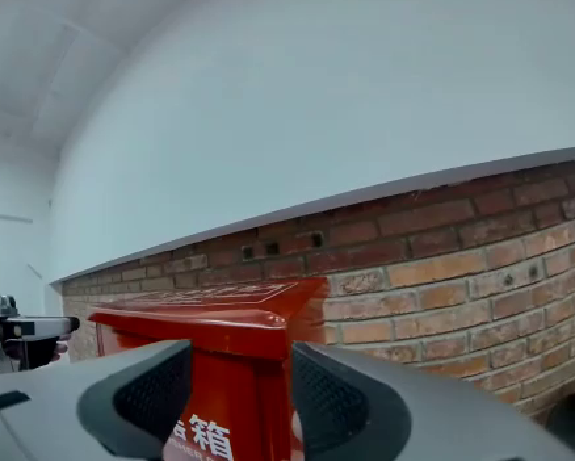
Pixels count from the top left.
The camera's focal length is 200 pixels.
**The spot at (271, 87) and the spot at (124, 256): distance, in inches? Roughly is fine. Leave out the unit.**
29

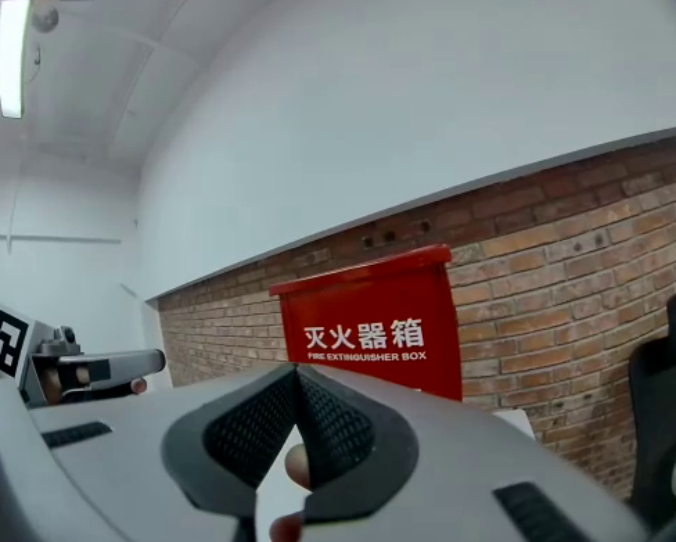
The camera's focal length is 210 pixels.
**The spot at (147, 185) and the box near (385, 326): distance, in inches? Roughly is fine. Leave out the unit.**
102

